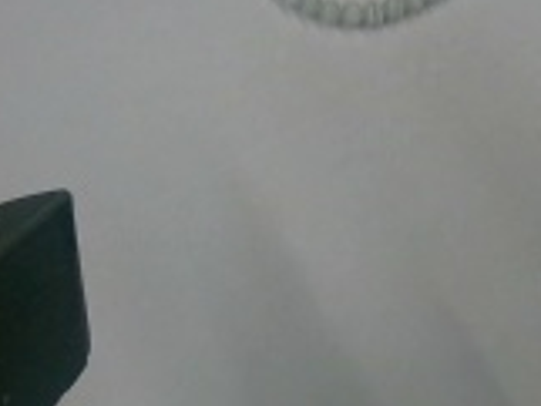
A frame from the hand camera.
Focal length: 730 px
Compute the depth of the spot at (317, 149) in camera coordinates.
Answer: Around 7.0 inches
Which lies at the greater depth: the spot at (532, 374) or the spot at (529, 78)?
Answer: The spot at (529, 78)
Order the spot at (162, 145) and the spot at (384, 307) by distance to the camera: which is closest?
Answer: The spot at (384, 307)
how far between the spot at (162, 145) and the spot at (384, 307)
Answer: Around 2.7 inches
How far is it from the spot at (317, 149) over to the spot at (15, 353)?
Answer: Around 4.3 inches
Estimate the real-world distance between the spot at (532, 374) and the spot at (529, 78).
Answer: Around 2.9 inches
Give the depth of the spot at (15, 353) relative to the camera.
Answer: Around 3.1 inches
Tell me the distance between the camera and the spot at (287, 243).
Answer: Around 6.6 inches
